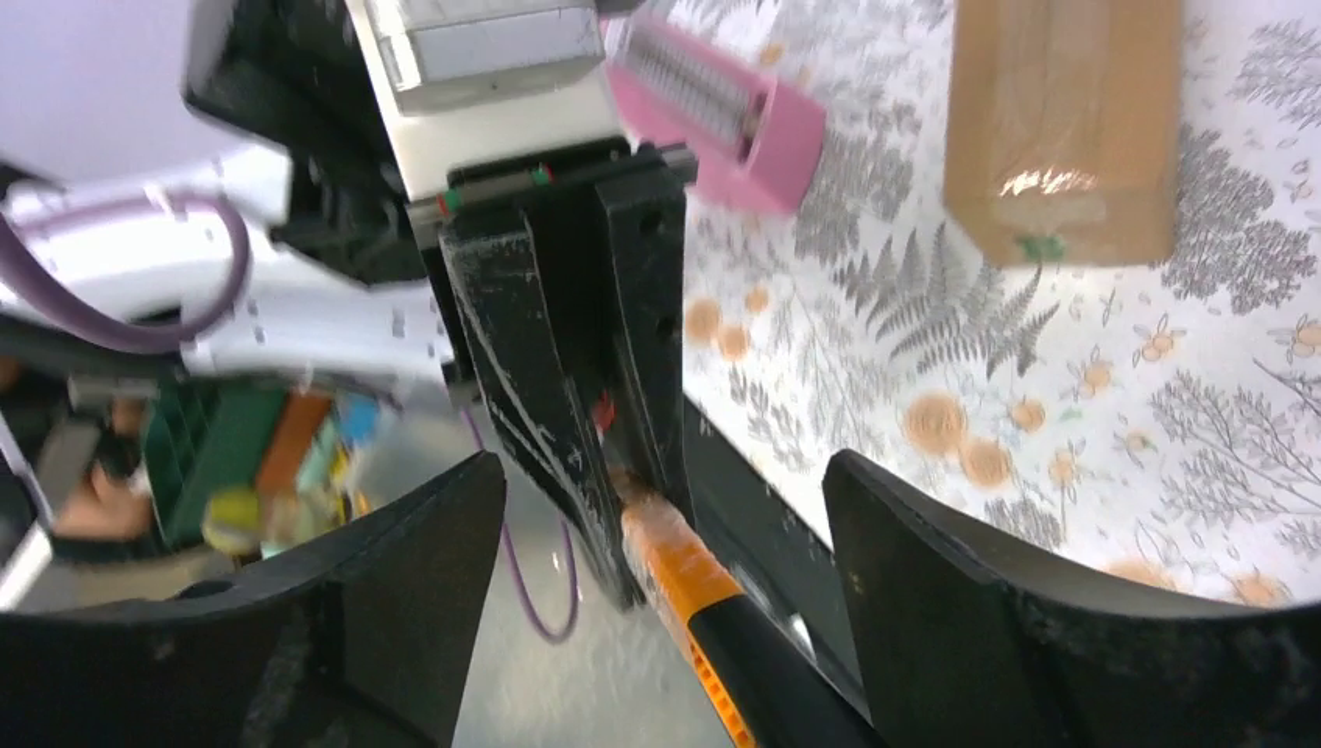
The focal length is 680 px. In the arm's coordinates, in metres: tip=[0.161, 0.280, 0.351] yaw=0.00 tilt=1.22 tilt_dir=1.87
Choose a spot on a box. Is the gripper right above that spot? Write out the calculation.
Box: at (1066, 70)
Going straight down, the gripper lands at: (1023, 517)
Error right in the image ≈ 0.070 m
Error up in the image ≈ 0.204 m
Image right, in the arm's axes = (cos(yaw), sin(yaw)) = (cos(0.00), sin(0.00)) = (1.000, 0.000)
Image up, in the arm's axes = (-sin(yaw), cos(yaw)) = (0.000, 1.000)
Move = error right × image right + error up × image up = 0.070 × (1.000, 0.000) + 0.204 × (0.000, 1.000) = (0.070, 0.204) m
New position = tip + move = (0.161, 0.280) + (0.070, 0.204) = (0.231, 0.484) m
Distance to move = √(0.070² + 0.204²) = 0.216 m
Lined up (within 0.02 m)? 0.216 ≥ 0.02, so no
